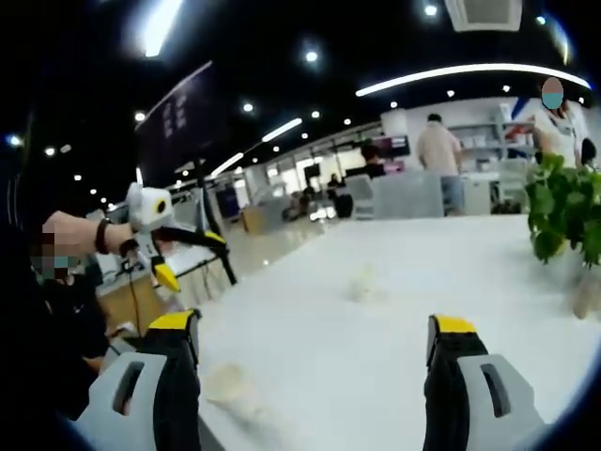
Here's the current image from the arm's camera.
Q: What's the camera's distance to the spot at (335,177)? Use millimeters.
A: Somewhere near 5189 mm.
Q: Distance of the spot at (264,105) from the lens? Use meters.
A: It's roughly 3.429 m from the lens.
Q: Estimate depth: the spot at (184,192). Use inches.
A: Around 207.3 in.
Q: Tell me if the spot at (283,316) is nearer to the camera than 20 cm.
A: no
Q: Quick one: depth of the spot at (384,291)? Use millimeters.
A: 480 mm.
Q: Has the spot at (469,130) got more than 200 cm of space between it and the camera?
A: yes
